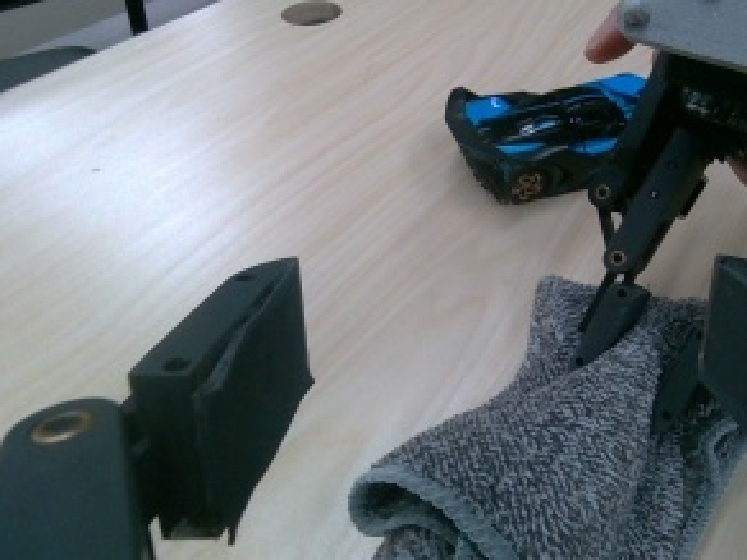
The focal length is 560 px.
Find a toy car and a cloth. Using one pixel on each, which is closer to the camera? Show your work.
Toy car: at (535, 139), depth ~ 28.4 cm
Cloth: at (543, 479), depth ~ 13.7 cm
Comparison: 13.7 < 28.4
Closer: cloth
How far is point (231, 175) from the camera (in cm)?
30.8
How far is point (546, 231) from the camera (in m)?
0.279
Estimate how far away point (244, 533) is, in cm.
18.0
